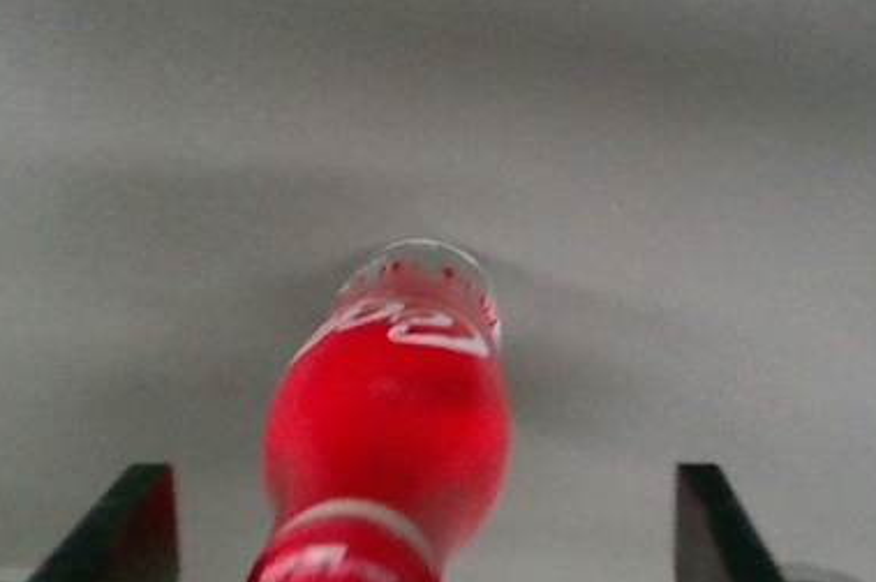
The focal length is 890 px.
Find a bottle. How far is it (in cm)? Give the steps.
Location: (384, 430)
Edges: (265, 472), (486, 510)
Size in the image = √((486 - 265)² + (510 - 472)²) = 224 px
Physical size ≈ 4.0 cm
Distance from the camera = focal length × physical size / size in the image = 890 × 4.0 / 224 = 15.9 cm
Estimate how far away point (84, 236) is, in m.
0.280
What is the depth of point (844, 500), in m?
0.291
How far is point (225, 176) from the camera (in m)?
0.279
